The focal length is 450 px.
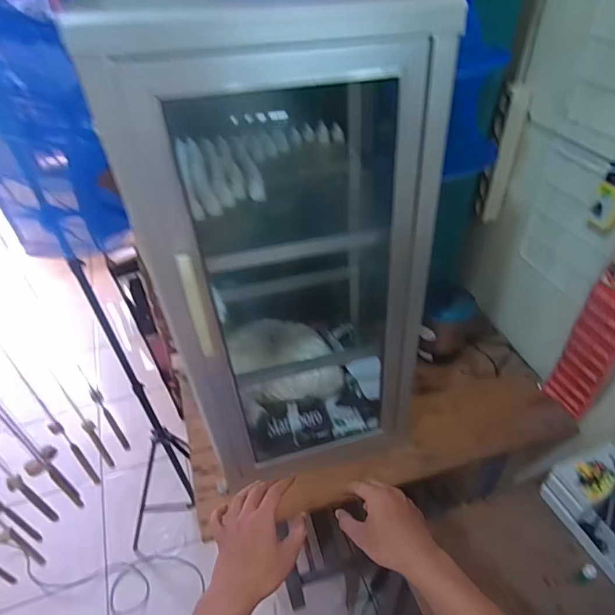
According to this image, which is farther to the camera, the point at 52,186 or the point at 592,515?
the point at 52,186

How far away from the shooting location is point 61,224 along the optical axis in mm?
979

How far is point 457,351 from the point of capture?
3.343ft

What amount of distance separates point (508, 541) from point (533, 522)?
2.55 inches

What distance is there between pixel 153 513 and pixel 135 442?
16.05 inches

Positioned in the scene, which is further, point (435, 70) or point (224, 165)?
point (224, 165)

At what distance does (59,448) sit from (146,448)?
27.2 centimetres

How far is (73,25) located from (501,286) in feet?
3.083

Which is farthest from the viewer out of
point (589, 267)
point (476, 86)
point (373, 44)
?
point (589, 267)

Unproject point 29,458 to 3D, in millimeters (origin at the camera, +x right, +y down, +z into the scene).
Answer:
(-620, 349, 1043)

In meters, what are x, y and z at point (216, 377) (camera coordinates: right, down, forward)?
(-0.125, 0.104, 0.647)

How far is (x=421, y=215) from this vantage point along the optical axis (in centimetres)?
58.1

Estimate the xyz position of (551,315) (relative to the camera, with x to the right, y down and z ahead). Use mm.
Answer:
(530, 22, 943)

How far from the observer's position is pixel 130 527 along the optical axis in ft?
5.107

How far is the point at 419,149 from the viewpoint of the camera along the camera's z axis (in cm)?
53.3

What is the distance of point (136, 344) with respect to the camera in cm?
124.4

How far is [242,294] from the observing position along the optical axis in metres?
0.915

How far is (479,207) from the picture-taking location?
1.044m

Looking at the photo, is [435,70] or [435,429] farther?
[435,429]

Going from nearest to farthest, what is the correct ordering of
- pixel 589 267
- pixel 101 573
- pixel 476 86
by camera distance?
pixel 476 86 < pixel 589 267 < pixel 101 573

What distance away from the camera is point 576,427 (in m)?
0.880

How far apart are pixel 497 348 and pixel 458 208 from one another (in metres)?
0.329

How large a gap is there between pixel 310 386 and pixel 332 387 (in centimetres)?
5.7
